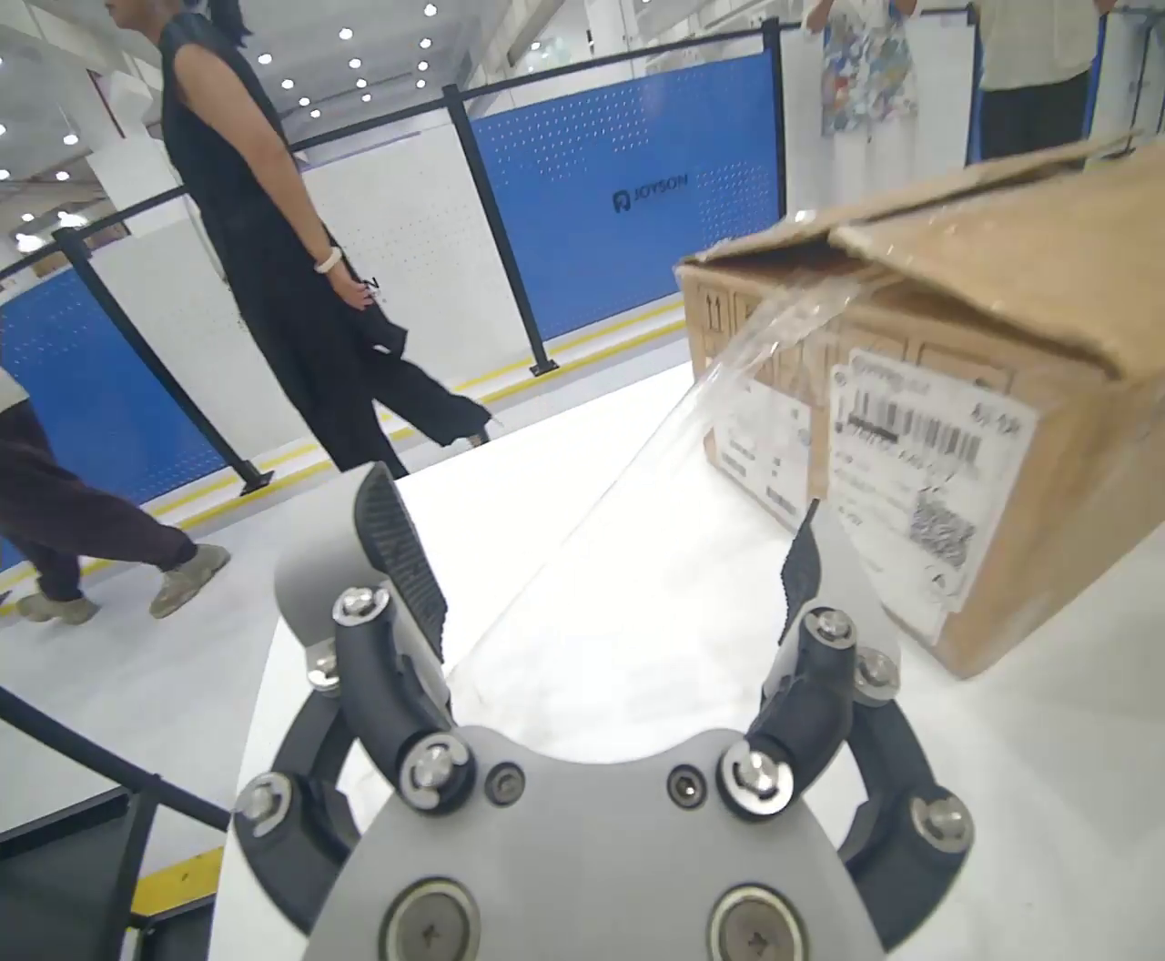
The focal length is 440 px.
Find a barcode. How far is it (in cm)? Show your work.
Pixel: (879, 415)
Opposite edges: (855, 406), (978, 454)
Apparent size = √((978 − 855)² + (454 − 406)²) = 132 px
Actual size ≈ 5.0 cm
Distance = focal length × actual size ÷ apparent size = 440 × 5.0 ÷ 132 = 16.7 cm
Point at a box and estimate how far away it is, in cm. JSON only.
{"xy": [977, 411], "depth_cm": 13.6}
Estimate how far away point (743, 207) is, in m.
2.126
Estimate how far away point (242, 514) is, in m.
1.945
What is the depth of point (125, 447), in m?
1.776
